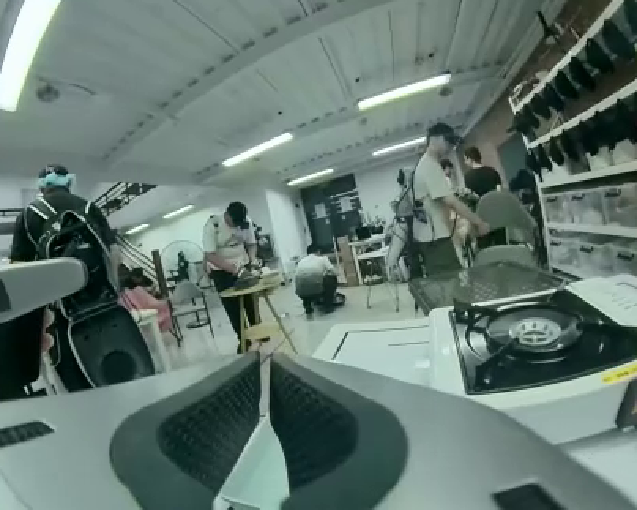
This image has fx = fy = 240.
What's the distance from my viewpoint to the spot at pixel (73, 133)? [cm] The camera is 174.5 cm from the spot at pixel (73, 133).
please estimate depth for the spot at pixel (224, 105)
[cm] Roughly 259.3 cm from the viewpoint.
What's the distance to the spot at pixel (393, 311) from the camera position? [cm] About 289.2 cm from the camera.
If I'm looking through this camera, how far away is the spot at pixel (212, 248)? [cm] The spot at pixel (212, 248) sits about 228.0 cm away.
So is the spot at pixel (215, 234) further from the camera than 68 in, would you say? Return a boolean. true
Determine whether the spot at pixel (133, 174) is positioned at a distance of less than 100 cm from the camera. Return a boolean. false
